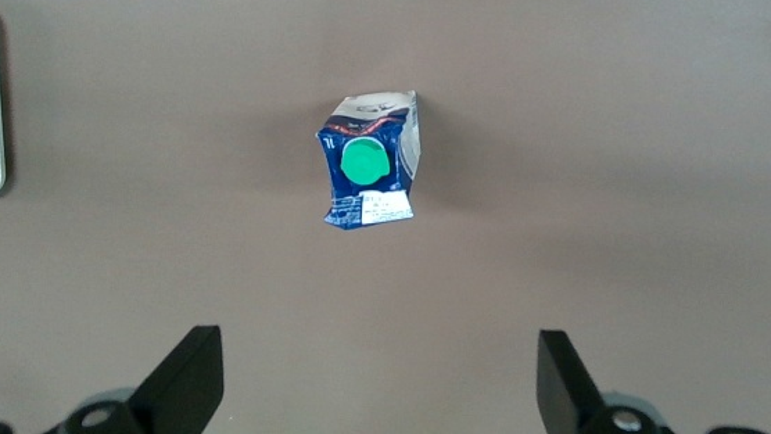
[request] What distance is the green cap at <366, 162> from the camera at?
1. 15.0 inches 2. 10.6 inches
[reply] 1.
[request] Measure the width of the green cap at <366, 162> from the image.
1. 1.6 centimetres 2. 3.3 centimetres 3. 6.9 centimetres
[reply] 2.
